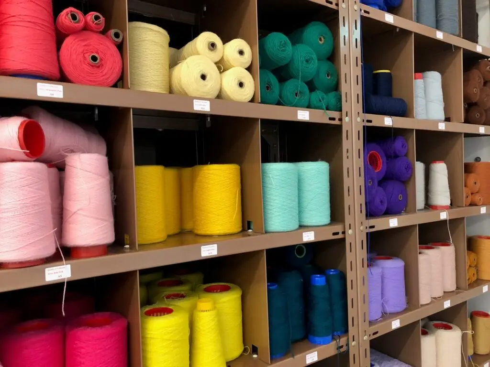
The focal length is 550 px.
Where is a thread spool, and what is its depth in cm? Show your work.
Pixel: (226, 315)
Edges: (218, 283), (237, 357)
Size in pixels = √((237 − 218)² + (357 − 283)²) = 76 px
Actual size ≈ 21.5 cm
Depth = focal length × actual size ÷ size in pixels = 550 × 21.5 ÷ 76 = 155.6 cm
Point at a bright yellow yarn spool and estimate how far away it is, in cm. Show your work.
Pixel: (150, 204)
Edges: (149, 166), (151, 242)
Size in pixels = √((151 − 149)² + (242 − 166)²) = 76 px
Actual size ≈ 19.9 cm
Depth = focal length × actual size ÷ size in pixels = 550 × 19.9 ÷ 76 = 144.0 cm
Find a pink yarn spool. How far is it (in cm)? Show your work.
Pixel: (87, 205)
Edges: (86, 155), (88, 256)
Size in pixels = √((88 − 86)² + (256 − 155)²) = 101 px
Actual size ≈ 23.4 cm
Depth = focal length × actual size ÷ size in pixels = 550 × 23.4 ÷ 101 = 127.4 cm
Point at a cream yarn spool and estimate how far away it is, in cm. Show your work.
Pixel: (148, 57)
Edges: (144, 23), (152, 91)
Size in pixels = √((152 − 144)² + (91 − 23)²) = 68 px
Actual size ≈ 17.7 cm
Depth = focal length × actual size ÷ size in pixels = 550 × 17.7 ÷ 68 = 143.2 cm
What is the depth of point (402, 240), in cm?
201.6
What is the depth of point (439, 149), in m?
2.292
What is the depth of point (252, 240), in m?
1.521
